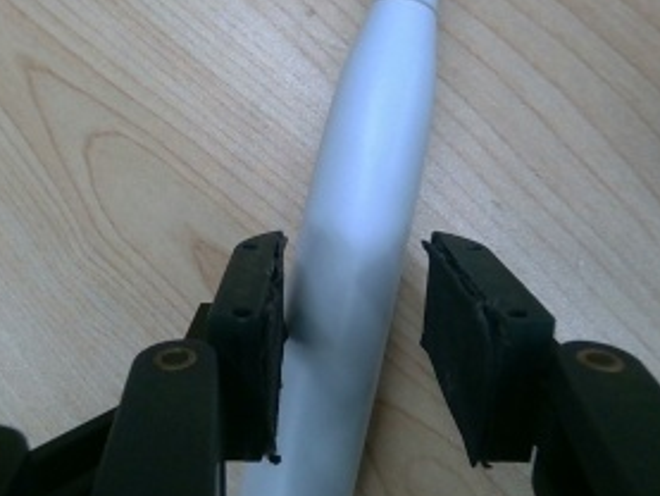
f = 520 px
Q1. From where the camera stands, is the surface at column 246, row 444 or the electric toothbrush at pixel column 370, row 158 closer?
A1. The surface at column 246, row 444.

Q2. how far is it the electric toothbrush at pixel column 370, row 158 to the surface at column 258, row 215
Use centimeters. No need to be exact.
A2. Roughly 4 cm.

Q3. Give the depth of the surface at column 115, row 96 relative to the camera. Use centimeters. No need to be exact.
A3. Roughly 14 cm.

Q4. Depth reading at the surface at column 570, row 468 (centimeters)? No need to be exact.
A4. Roughly 6 cm.

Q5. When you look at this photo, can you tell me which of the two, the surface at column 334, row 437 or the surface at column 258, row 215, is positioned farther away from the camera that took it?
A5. The surface at column 258, row 215.

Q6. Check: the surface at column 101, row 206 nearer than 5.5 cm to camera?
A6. Nope.

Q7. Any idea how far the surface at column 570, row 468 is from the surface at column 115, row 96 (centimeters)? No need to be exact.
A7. Roughly 13 cm.

